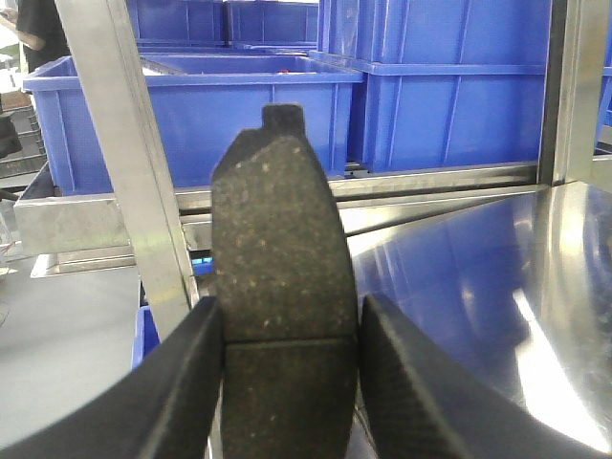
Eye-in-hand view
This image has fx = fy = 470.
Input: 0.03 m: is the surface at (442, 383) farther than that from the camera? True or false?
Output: True
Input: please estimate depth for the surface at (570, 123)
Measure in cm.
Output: Depth: 71 cm.
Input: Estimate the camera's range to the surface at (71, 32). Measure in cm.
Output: Approximately 48 cm.
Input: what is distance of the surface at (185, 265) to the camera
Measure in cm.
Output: About 61 cm from the camera.
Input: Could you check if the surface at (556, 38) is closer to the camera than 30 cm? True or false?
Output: False
